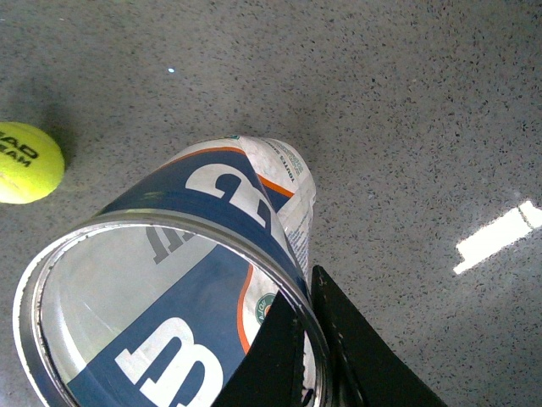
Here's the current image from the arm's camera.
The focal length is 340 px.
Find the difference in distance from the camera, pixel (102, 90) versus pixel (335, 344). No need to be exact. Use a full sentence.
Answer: Pixel (102, 90) sits deeper in the scene than pixel (335, 344), by 222 millimeters.
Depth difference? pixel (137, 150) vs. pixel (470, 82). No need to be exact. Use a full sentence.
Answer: The additional distance from the camera to pixel (137, 150), beyond pixel (470, 82), is 42 millimeters.
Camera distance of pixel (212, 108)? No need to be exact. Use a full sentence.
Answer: The distance from the camera to pixel (212, 108) is 284 millimeters.
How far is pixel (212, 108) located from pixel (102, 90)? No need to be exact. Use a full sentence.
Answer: The estimated distance from pixel (102, 90) to pixel (212, 108) is 100 millimeters.
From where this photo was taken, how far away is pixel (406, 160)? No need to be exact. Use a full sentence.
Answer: The estimated depth of pixel (406, 160) from the camera is 273 millimeters.
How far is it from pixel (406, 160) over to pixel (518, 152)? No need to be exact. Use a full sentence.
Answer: Measured in 3D, the distance from pixel (406, 160) to pixel (518, 152) is 85 millimeters.
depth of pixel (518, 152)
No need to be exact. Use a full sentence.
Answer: The camera is separated from pixel (518, 152) by 261 millimeters.
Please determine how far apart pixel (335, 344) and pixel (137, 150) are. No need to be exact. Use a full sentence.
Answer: The distance from pixel (335, 344) to pixel (137, 150) is 275 millimeters.
